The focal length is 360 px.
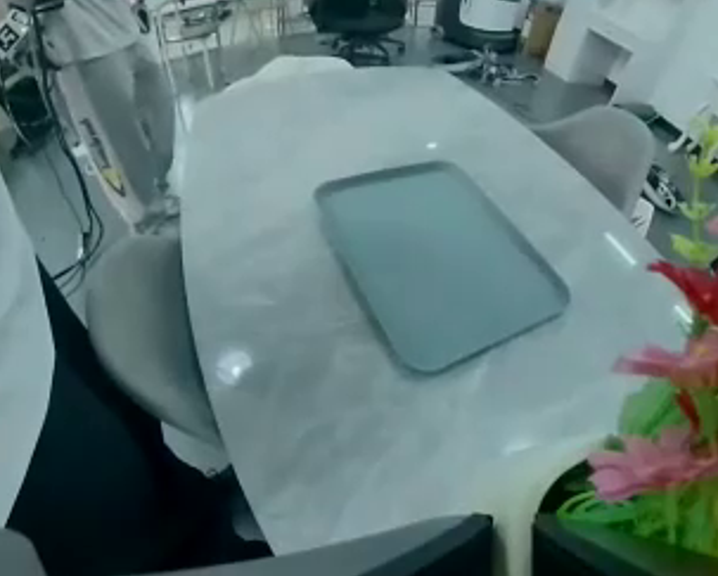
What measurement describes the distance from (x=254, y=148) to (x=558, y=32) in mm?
3813

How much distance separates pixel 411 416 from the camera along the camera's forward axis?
33.8cm

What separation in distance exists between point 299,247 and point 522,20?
424.8 cm

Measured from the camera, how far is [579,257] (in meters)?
0.457

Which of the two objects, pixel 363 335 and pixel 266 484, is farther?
pixel 363 335

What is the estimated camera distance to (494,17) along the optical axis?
3148 millimetres

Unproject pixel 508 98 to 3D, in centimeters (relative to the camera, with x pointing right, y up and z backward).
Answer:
(104.7, 154.8, -257.0)

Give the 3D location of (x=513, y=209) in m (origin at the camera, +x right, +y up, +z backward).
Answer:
(0.231, 0.130, -0.529)

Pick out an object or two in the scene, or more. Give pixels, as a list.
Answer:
- cream pot (553,508)

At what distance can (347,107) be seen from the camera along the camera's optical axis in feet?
2.496

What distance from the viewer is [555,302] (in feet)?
1.333

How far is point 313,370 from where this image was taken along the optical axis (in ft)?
1.250

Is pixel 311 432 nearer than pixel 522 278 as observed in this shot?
Yes

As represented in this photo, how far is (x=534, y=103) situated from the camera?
2.542 m

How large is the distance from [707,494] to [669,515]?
1.2 cm

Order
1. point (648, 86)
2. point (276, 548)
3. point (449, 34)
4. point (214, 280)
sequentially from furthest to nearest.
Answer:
point (449, 34) > point (648, 86) > point (214, 280) > point (276, 548)

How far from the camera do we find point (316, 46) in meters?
3.365

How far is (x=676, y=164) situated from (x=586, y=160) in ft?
7.473
